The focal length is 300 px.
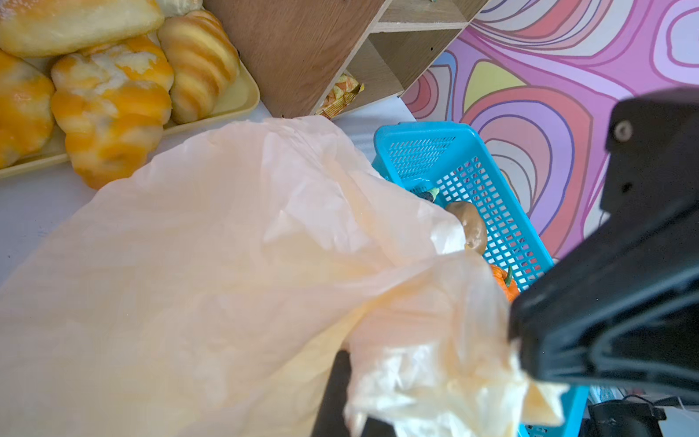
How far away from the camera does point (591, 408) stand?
0.362 meters

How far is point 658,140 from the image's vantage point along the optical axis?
9.6 centimetres

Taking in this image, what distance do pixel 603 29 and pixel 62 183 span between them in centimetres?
69.2

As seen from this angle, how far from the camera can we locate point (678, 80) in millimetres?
413

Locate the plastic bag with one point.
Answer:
[200,284]

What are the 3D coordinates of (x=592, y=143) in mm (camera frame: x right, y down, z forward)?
(420, -122, 500)

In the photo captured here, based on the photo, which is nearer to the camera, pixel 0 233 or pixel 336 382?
pixel 336 382

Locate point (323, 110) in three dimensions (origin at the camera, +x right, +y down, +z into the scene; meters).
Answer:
(-0.035, -0.140, 0.401)

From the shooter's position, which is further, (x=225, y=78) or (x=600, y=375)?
(x=225, y=78)

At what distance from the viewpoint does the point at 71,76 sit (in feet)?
0.740

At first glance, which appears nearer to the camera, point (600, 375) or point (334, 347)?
point (600, 375)

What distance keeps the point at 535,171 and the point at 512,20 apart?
0.261m

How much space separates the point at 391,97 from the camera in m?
0.566

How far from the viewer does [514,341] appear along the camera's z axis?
0.072 m

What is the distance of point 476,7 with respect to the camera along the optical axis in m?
0.463

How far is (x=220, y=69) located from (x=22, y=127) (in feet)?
0.543

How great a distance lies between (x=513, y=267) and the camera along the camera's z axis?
0.470 metres

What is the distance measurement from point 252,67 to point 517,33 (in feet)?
1.495
